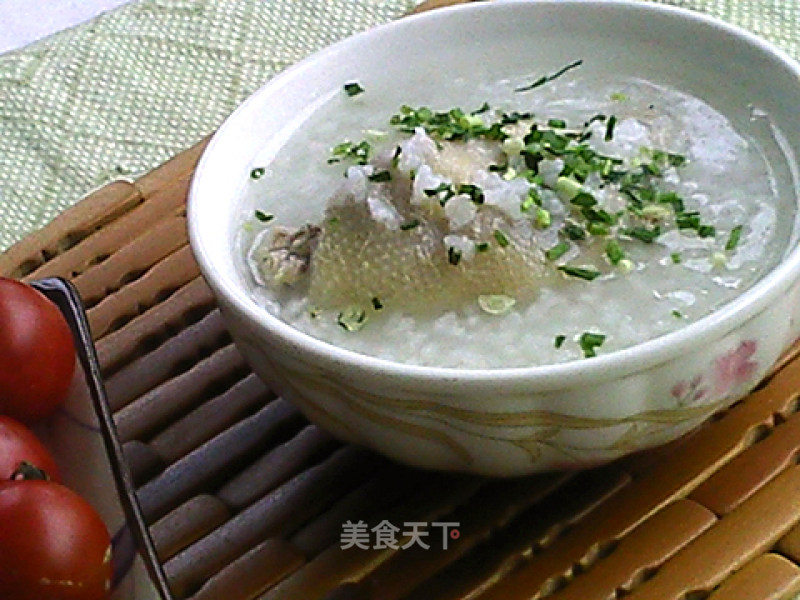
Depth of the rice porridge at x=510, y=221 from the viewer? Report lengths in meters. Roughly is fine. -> Approximately 0.37 meters
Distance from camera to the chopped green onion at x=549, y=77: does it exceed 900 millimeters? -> No
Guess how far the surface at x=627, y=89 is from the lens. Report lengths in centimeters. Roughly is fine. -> Approximately 42 centimeters
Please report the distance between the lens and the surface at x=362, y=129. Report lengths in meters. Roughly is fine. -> Approximately 0.42 meters
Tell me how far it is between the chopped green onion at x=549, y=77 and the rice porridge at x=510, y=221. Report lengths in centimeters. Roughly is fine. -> Approximately 7 centimeters
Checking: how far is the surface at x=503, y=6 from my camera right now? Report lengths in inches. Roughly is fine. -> Approximately 17 inches
